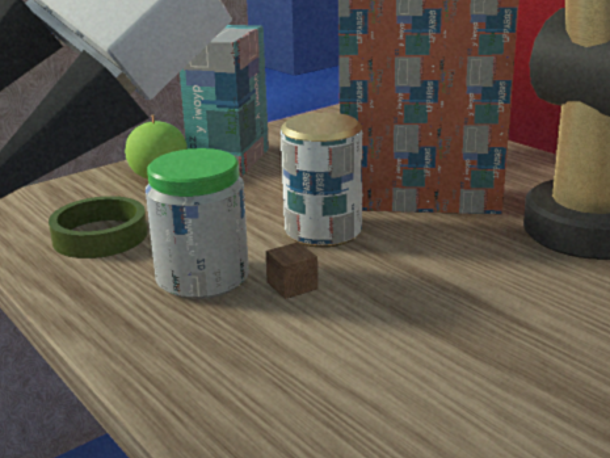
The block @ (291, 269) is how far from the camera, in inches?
25.2 inches

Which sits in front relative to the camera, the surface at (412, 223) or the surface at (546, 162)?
the surface at (412, 223)

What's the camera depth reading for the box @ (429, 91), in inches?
29.2 inches

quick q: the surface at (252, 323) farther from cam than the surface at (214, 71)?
no

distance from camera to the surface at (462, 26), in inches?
28.1 inches

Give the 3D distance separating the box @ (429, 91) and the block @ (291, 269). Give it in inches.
9.1 inches

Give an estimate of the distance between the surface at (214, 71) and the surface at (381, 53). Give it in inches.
8.2 inches

